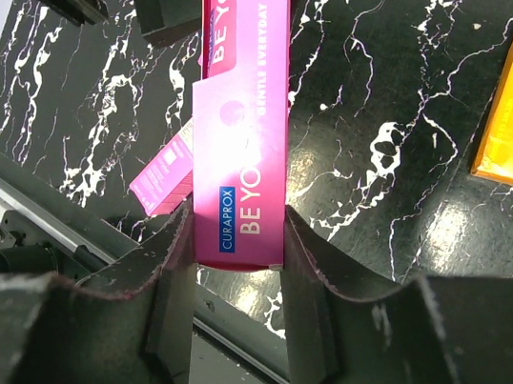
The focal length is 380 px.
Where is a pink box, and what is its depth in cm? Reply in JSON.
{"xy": [239, 103], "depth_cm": 12.2}
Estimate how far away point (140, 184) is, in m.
0.355
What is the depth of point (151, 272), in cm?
8.2
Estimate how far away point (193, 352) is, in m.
0.354
